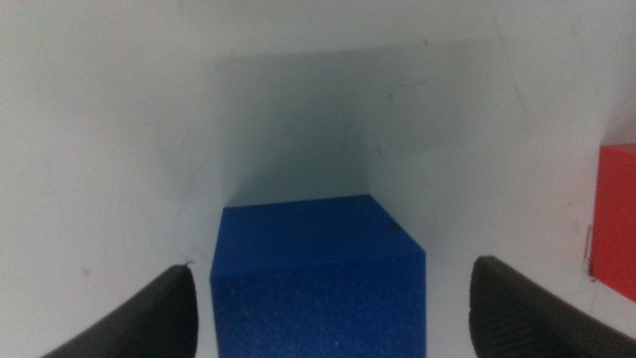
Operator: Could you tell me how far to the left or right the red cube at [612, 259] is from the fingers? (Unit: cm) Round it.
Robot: Right 10 cm.
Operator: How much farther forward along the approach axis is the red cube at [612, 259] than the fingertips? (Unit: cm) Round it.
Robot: 4 cm.
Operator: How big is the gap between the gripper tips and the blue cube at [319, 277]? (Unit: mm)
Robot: 15 mm.
